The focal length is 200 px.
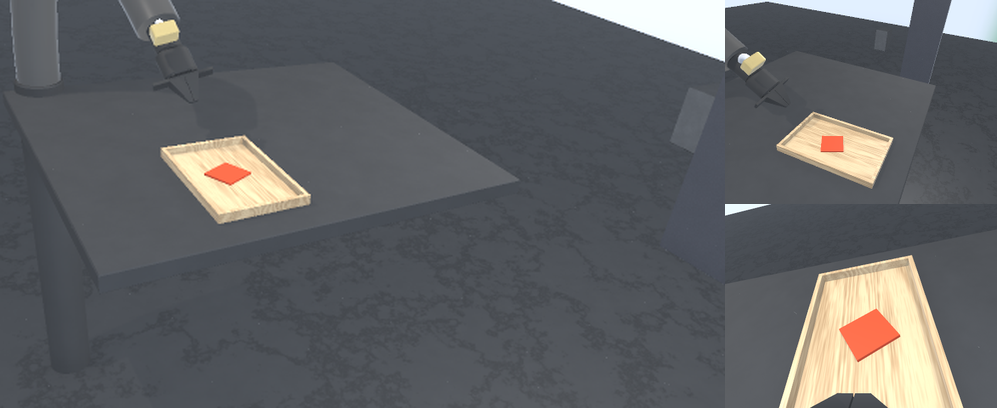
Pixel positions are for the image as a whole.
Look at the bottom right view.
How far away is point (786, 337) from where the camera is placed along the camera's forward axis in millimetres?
277

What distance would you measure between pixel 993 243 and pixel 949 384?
26.3 centimetres

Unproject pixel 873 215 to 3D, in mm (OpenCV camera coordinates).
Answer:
(156, -1144, 2552)

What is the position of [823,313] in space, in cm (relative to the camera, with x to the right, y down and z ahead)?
(-5.1, 1.0, 28.8)

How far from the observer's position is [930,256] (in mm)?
328

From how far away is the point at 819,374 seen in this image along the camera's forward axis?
21.7 centimetres

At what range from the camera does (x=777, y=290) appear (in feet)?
1.21

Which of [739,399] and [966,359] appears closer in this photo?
[966,359]

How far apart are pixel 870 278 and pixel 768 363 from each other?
182 mm

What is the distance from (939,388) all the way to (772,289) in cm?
32.0

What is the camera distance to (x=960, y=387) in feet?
0.56

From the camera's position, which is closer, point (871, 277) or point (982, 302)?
point (982, 302)

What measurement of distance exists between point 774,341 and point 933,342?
20.1cm

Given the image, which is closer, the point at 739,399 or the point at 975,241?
the point at 739,399

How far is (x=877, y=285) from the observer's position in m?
0.30

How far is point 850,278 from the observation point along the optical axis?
13.15 inches

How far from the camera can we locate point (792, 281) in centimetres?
37.9
